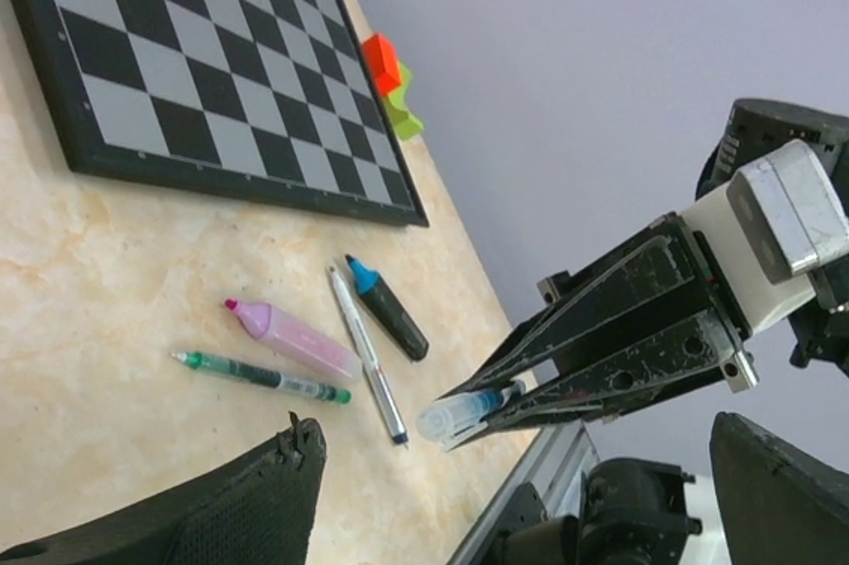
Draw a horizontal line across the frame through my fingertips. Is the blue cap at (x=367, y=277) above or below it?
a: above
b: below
a
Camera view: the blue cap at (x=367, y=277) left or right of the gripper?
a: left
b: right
a
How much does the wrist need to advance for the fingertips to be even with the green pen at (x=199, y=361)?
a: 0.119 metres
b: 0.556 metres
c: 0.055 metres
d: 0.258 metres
a
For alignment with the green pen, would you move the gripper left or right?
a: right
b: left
b
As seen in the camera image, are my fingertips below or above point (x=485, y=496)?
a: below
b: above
b
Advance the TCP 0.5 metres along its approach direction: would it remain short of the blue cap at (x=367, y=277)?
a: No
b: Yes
a
